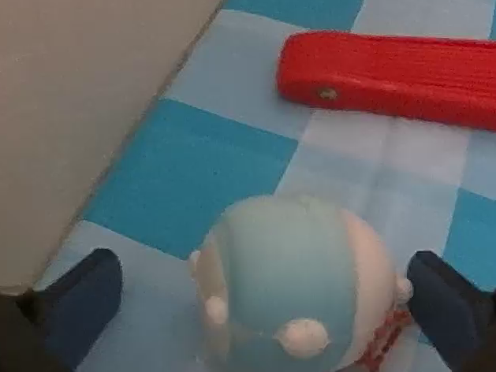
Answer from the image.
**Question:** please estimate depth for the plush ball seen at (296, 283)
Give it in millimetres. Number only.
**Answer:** 118

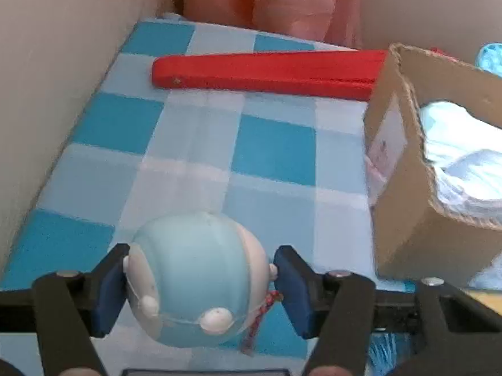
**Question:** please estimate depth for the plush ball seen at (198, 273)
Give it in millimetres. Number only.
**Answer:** 114

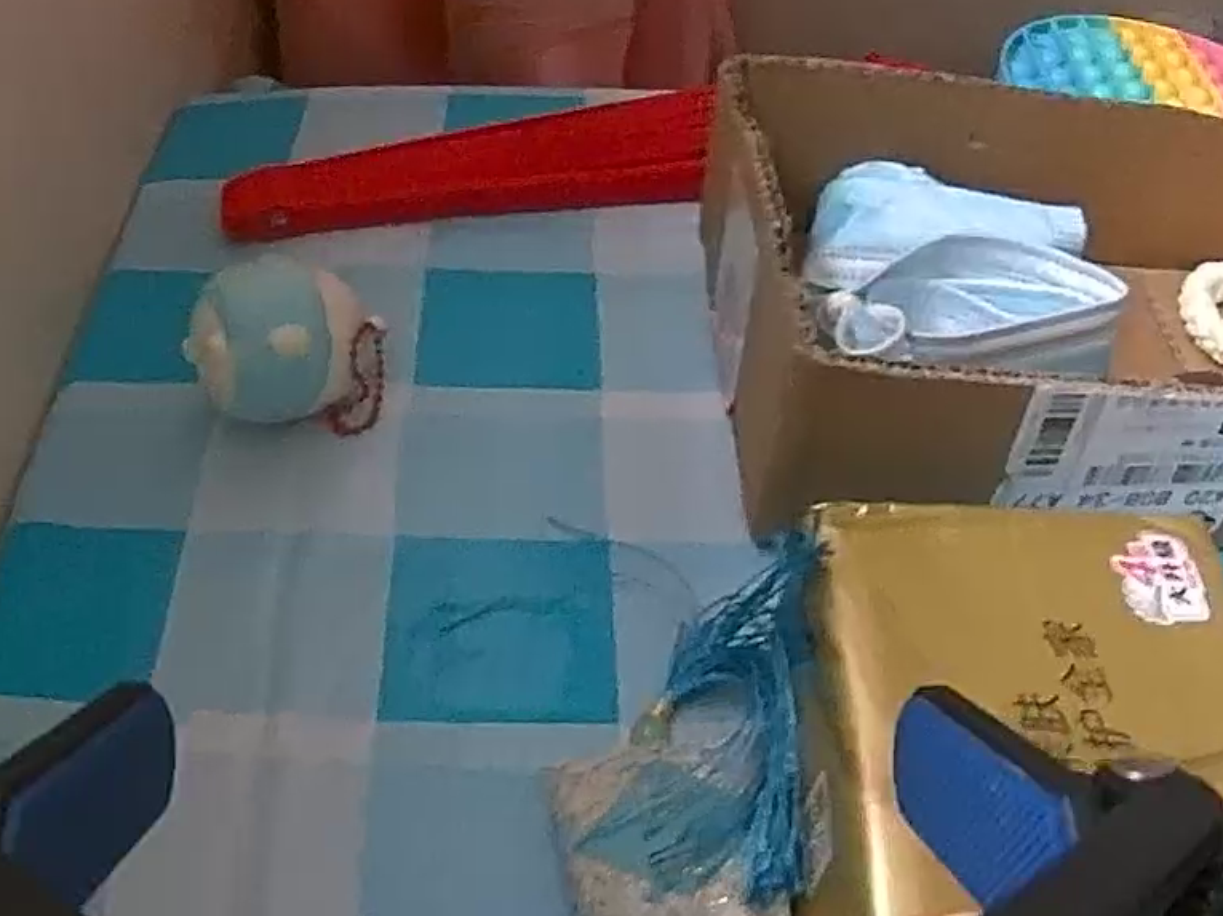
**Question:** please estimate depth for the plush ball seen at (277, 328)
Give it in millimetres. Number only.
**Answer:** 305

